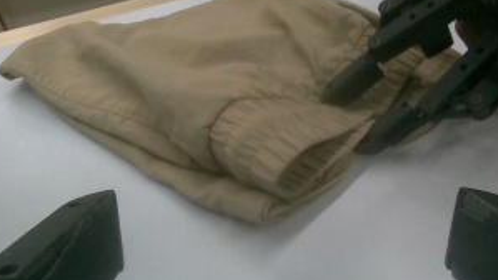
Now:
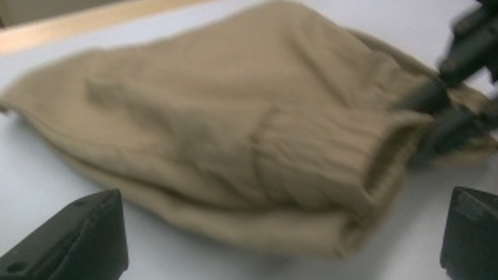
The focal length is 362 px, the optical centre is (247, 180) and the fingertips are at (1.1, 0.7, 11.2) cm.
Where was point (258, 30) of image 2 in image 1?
[242, 6]
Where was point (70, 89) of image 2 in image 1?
[66, 54]
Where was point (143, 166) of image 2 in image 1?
[125, 128]
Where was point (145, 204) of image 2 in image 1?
[126, 156]
